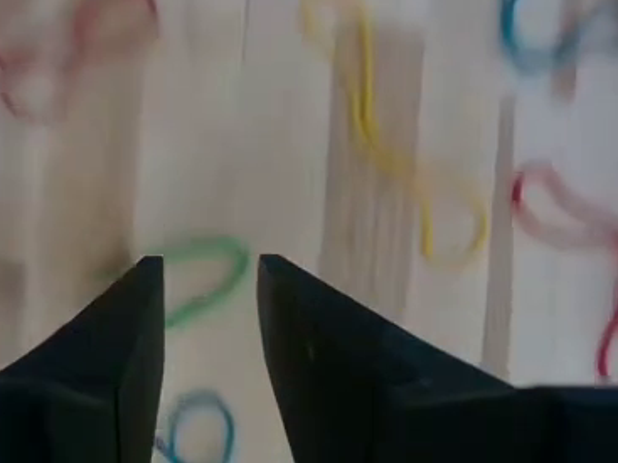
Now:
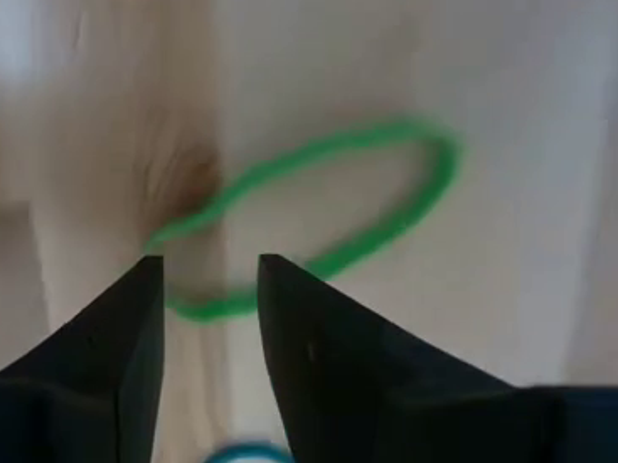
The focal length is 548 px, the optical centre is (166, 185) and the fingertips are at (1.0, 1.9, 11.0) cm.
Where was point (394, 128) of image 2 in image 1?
[222, 240]
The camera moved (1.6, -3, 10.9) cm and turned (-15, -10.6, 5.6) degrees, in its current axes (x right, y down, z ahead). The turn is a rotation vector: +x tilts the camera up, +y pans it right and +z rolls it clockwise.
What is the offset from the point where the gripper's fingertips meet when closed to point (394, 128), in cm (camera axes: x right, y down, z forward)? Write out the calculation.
Same point in image 1: (222, 240)
Lens distortion: small
With the camera's turn undone = (222, 240) rotated by (15, 10.6, -5.6) degrees = (327, 83)
Disparity in x = 327 - 394 = -67 px
Pixels from centre = 327 - 166 = 161 px
Depth = (focal length · move right - pixels from centre · move ahead) / disparity = (548 · 1.6 - 161 · 10.9) / (-67) = (876.8 - 1754.9) / (-67) = -878.1 / (-67) = 13.1 cm
Right of the camera = (x - centre x) · depth / focal length = (394 - 166) · 13.1 / 548 = 5.5 cm
Down from the camera = (y - centre y) · depth / focal length = (128 - 185) · 13.1 / 548 = -1.4 cm
Offset = (right, down, depth) - fingertips = (5.5, -1.4, 13.1) - (1.0, 1.9, 11.0) = (4.5, -3.3, 2.1) cm
Between the fingers? no
